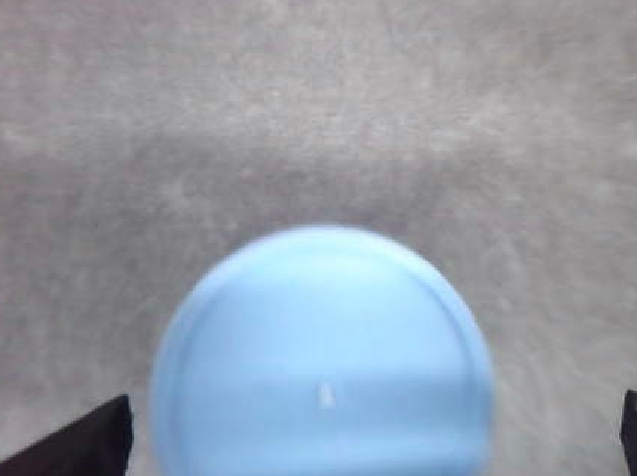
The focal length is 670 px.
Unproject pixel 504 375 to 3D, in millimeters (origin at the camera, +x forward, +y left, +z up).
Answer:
(223, -63, -47)

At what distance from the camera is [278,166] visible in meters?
0.235

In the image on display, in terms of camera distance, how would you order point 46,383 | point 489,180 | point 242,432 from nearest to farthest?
point 242,432
point 46,383
point 489,180

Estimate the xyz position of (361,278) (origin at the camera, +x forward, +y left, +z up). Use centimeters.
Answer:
(11.6, -0.7, -0.7)

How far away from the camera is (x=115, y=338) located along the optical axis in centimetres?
22.0

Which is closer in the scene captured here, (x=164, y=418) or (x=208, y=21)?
(x=164, y=418)

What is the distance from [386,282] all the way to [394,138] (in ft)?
0.429

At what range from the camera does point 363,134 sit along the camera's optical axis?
239mm

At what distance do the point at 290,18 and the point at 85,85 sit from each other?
0.074 m

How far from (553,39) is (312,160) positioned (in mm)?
104

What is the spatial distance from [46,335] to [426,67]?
0.157 metres

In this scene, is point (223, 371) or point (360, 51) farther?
point (360, 51)

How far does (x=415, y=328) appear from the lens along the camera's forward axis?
0.115 meters

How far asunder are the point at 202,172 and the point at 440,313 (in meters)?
0.136

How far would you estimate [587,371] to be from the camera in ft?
0.738

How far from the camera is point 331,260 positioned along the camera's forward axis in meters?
0.117

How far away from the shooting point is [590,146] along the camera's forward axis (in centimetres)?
24.3

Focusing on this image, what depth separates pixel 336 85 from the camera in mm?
242

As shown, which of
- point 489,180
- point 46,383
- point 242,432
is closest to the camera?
point 242,432

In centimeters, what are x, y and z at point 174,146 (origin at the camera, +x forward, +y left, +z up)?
(23.4, 4.8, 3.1)

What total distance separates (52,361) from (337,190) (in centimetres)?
10.6

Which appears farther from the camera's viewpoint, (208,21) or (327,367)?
(208,21)

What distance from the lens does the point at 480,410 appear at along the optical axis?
0.113 m
